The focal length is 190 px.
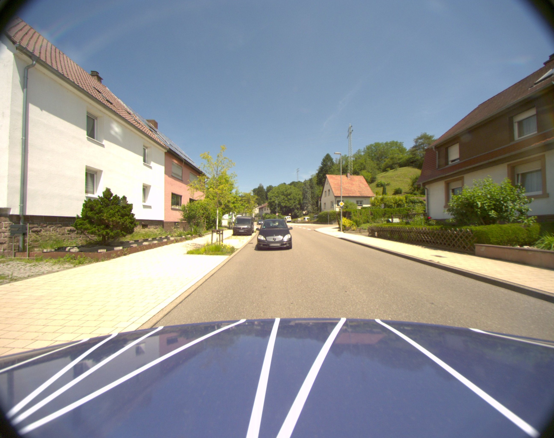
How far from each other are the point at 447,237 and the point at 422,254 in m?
1.20

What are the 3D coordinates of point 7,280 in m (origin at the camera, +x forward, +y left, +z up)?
(4.99, 6.94, -1.52)

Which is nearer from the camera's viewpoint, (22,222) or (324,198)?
(22,222)

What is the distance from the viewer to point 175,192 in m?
17.2

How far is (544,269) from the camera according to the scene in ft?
15.8

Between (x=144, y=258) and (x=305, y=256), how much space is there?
6.65m

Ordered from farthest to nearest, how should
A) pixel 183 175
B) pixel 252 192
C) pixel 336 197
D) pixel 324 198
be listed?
pixel 324 198 → pixel 336 197 → pixel 252 192 → pixel 183 175

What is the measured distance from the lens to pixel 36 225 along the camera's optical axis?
7.18 metres

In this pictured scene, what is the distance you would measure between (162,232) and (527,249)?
1942 cm

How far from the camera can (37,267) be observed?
6.16 meters

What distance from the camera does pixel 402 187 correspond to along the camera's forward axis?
55.3 m

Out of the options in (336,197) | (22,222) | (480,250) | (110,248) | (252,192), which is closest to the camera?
(480,250)

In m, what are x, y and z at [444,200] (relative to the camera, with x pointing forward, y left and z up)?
(13.06, -11.19, 1.35)

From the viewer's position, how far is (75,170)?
334 inches

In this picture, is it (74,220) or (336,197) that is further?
(336,197)

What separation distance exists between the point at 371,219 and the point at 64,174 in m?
30.5

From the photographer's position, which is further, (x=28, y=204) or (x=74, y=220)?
(x=74, y=220)

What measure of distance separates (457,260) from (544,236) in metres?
2.58

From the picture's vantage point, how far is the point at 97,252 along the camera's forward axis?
770 centimetres

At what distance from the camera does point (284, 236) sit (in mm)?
10426

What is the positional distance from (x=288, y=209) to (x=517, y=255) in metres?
65.9

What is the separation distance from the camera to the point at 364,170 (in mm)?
64514

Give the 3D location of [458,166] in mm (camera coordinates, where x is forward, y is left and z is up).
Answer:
(11723, -10878, 3271)
